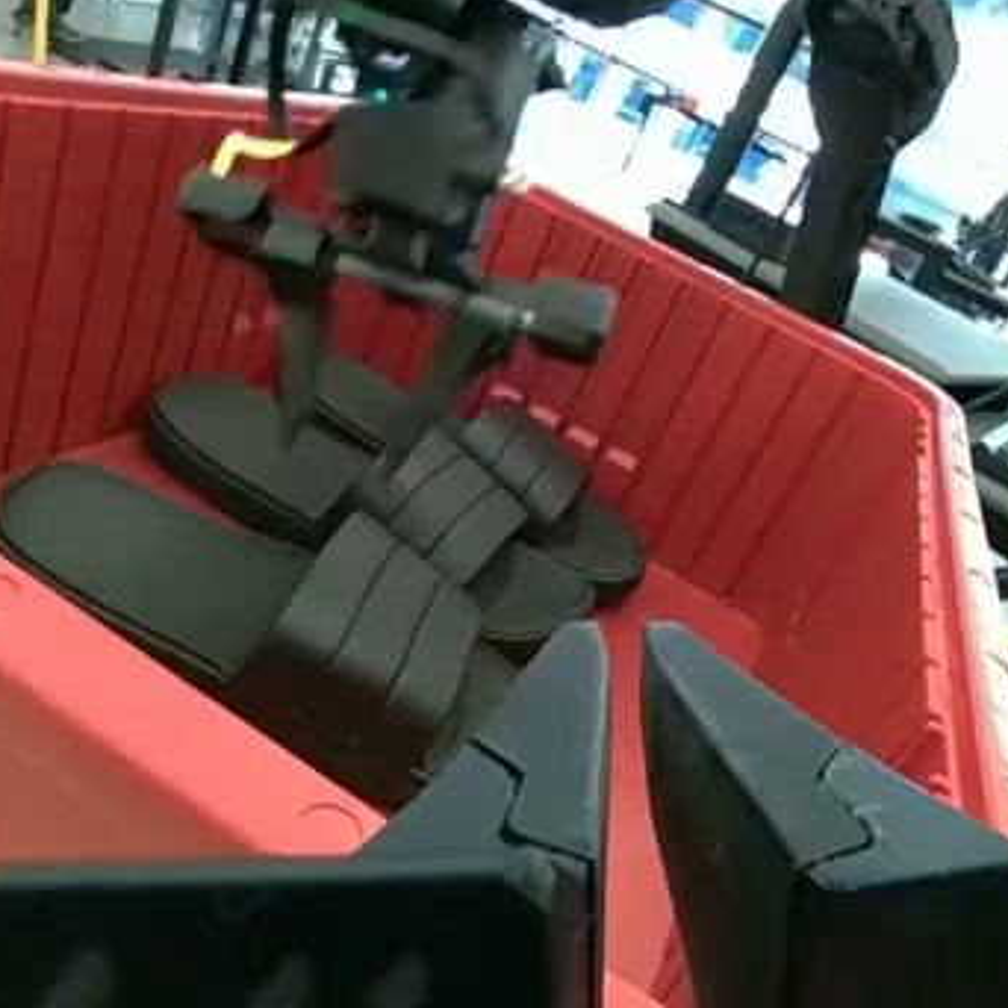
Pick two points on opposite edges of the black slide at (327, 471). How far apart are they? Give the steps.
Physical size: about 26.4 cm
Opposite edges: (163, 388), (594, 606)
Size in pixels = sqrt((594 - 163)^2 + (606 - 388)^2) = 483 px
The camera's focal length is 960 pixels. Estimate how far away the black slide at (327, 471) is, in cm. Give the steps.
Distance from the camera = focal length * physical size / size in pixels = 960 * 26.4 / 483 = 52.5 cm
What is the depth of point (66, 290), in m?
0.440
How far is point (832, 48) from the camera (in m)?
0.549
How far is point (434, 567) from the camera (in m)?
0.425
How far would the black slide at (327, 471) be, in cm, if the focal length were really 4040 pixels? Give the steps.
Distance from the camera = focal length * physical size / size in pixels = 4040 * 26.4 / 483 = 220.8 cm
